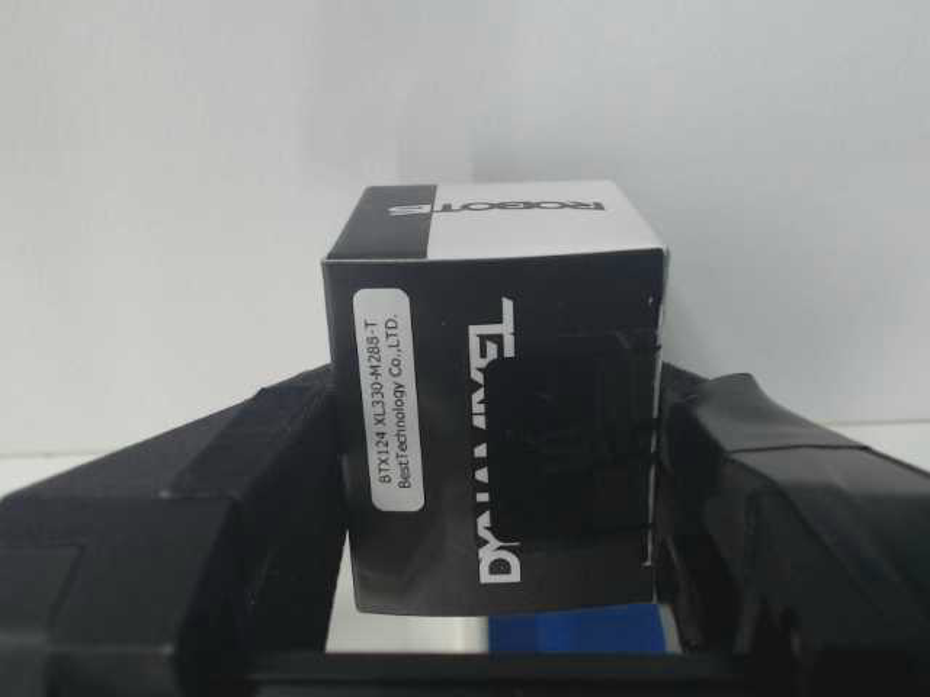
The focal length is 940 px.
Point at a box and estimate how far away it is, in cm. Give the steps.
Position in the image: (496, 308)
Endpoints: (338, 403), (656, 394)
Apparent span = √((656 - 338)² + (403 - 394)²) = 318 px
Physical span ≈ 4.4 cm
Depth = focal length · physical span / apparent span = 940 · 4.4 / 318 = 13.0 cm
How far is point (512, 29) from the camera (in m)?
0.182
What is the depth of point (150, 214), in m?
0.197
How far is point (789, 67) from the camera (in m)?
0.183
